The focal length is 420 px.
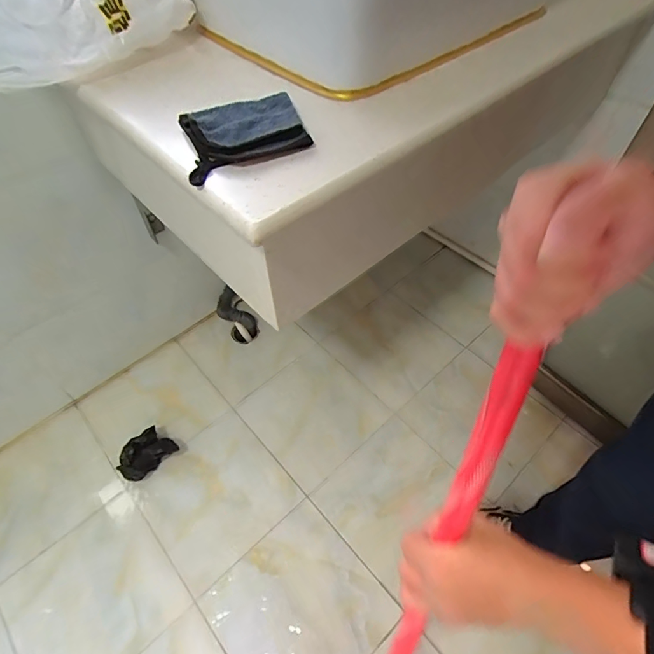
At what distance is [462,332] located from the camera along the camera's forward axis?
1227 mm

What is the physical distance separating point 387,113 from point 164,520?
0.90 m

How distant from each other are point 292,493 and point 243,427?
0.675 ft

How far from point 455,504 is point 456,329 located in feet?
3.22

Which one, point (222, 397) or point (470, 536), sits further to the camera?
point (222, 397)

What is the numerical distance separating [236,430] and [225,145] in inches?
30.67

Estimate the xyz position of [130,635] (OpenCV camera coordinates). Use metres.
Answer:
(-0.378, 0.593, 0.806)

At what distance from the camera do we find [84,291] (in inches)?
37.45

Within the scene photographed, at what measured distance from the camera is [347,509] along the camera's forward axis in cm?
94.0

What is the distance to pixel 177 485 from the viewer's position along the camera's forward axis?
0.96 m

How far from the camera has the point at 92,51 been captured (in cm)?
50.5

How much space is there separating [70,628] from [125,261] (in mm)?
748

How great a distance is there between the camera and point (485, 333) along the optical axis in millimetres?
1207

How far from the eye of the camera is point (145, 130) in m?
0.49

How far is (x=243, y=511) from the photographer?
0.94 m

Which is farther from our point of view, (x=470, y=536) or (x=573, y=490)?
(x=573, y=490)

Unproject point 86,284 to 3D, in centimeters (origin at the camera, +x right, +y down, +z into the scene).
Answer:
(-54.1, -9.6, 94.2)

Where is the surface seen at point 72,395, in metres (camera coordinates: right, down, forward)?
(-0.651, 0.175, 1.072)

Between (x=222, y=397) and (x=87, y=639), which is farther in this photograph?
(x=222, y=397)

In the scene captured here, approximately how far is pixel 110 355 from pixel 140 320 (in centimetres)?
12.2

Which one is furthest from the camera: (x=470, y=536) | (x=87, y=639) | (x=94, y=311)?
(x=94, y=311)

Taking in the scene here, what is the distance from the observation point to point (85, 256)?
89.0 centimetres

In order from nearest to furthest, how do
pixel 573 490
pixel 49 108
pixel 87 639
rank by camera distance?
pixel 49 108
pixel 573 490
pixel 87 639
